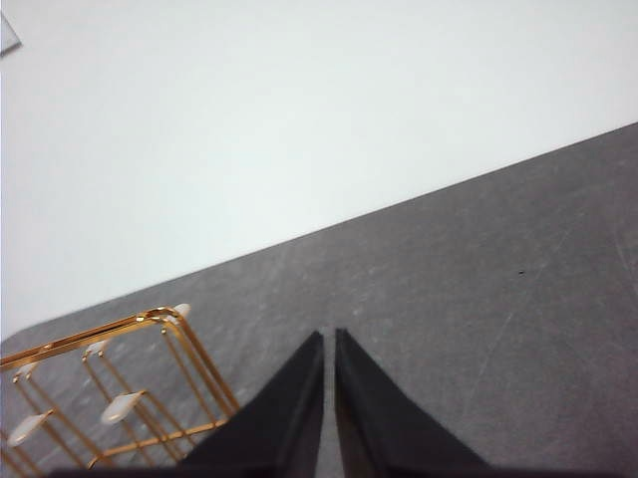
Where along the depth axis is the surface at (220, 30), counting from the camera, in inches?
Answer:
Around 26.2 inches.
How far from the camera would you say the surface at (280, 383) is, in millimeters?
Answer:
92 millimeters from the camera.
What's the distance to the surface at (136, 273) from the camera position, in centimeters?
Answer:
It's roughly 88.0 centimeters from the lens.
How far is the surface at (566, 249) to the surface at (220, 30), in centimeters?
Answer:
~55.2 centimeters
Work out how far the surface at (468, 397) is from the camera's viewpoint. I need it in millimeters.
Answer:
Its depth is about 367 millimeters.
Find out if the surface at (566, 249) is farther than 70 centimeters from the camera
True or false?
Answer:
false
